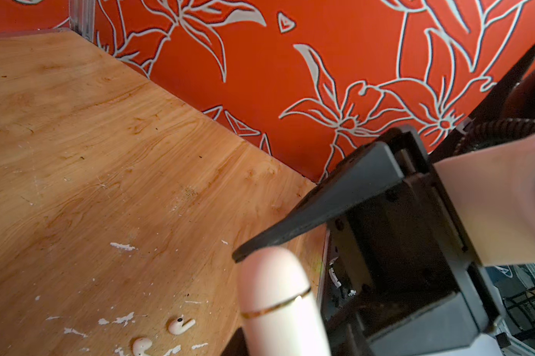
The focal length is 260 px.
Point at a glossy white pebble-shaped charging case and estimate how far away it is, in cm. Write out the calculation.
Location: (280, 316)
Edges: (246, 341), (321, 319)
Apparent size = √((321 − 246)² + (341 − 319)²) = 78 px
Actual size ≈ 2.1 cm
Depth = focal length × actual size ÷ apparent size = 260 × 2.1 ÷ 78 = 7.0 cm
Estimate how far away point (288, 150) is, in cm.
73.7
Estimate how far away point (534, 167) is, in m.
0.078
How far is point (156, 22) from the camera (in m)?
0.621
